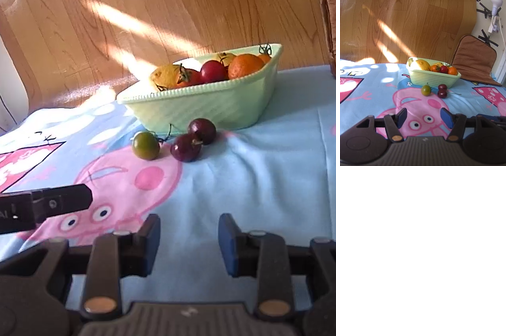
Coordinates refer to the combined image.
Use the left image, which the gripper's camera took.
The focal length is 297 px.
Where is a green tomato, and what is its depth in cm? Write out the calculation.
Pixel: (145, 144)
Endpoints: (131, 145), (160, 145)
Size in the image = 160 - 131 = 29 px
Real size ≈ 2.8 cm
Distance from the camera = focal length · real size / size in the image = 297 · 2.8 / 29 = 28.7 cm
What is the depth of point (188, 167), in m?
0.255
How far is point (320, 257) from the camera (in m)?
0.075
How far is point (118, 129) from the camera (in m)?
0.401
